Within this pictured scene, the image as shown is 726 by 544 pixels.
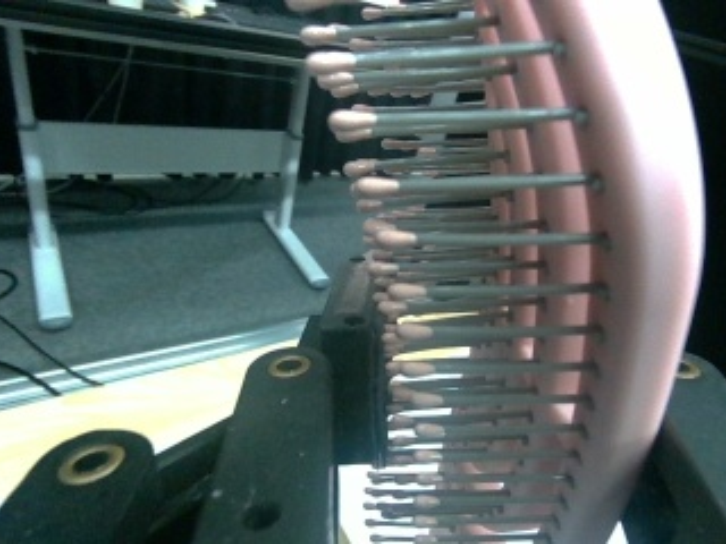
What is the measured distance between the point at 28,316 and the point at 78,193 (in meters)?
0.696

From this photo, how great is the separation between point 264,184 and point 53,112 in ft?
3.005

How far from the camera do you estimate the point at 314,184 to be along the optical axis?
2.358 m

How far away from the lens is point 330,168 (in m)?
2.381

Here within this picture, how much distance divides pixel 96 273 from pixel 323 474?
5.445 feet

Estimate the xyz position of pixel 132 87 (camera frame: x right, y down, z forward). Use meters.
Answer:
(-0.679, -0.550, 1.527)

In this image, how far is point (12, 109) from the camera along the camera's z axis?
136.0 cm

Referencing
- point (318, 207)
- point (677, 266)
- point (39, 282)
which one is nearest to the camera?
point (677, 266)

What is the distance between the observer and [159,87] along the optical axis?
1.565 m

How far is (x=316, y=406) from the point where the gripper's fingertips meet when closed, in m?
0.054

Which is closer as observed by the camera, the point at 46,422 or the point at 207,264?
the point at 46,422

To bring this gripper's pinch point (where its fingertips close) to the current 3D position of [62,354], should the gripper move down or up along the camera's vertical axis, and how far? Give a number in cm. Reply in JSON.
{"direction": "down", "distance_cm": 19.2}

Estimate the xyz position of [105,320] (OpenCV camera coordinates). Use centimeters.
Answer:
(-67.9, 13.0, 137.1)

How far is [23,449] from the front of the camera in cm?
37.4

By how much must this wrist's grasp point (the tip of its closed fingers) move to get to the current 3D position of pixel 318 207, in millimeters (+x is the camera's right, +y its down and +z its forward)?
(-205, -286, 2045)

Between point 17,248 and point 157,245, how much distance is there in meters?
0.375

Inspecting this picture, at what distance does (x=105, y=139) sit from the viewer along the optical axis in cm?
149.5

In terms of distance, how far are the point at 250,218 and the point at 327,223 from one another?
0.304 m

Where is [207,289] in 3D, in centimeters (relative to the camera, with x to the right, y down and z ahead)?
(-47.0, 5.2, 155.8)

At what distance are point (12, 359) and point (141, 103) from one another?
2.653 ft

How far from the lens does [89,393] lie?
1.394 feet

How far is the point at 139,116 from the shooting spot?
62.10 inches

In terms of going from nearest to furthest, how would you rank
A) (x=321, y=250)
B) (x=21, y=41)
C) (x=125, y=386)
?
(x=125, y=386) < (x=21, y=41) < (x=321, y=250)

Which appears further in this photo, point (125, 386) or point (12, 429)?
point (125, 386)

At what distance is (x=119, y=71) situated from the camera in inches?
58.11

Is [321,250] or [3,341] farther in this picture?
[321,250]

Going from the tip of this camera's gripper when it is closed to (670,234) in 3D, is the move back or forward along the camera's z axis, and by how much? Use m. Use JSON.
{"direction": "back", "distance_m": 0.061}
